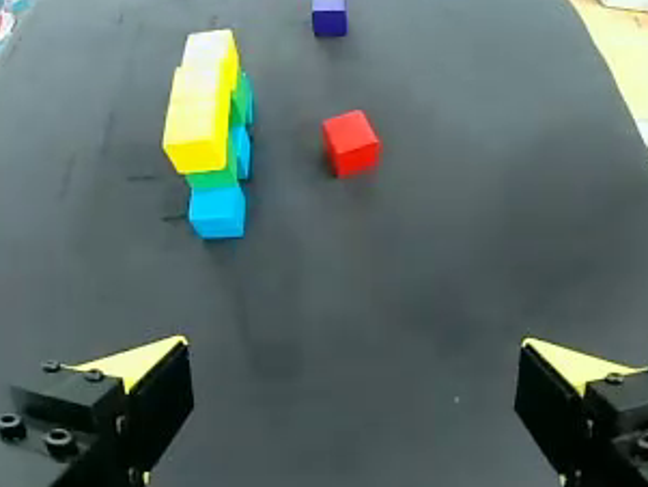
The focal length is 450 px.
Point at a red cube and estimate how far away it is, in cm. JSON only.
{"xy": [347, 136], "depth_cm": 30.7}
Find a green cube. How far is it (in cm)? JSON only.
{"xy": [218, 179], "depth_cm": 27.2}
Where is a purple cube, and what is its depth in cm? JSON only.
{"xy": [328, 3], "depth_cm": 38.5}
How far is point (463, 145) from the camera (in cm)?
33.8
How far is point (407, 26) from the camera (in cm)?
41.1
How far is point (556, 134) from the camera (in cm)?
34.3
